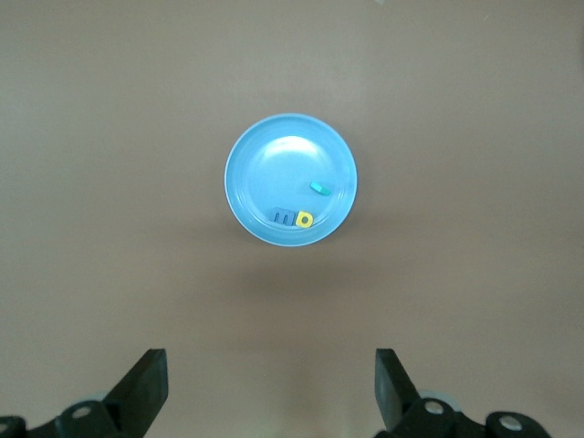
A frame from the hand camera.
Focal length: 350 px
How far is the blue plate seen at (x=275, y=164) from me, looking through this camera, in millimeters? about 539 millimeters
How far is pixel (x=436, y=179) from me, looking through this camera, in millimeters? about 546 millimeters
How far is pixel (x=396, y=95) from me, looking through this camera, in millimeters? about 522 millimeters
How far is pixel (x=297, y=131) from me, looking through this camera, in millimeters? about 526 millimeters
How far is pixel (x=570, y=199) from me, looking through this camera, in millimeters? about 551 millimeters
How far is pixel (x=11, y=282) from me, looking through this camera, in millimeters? about 591 millimeters
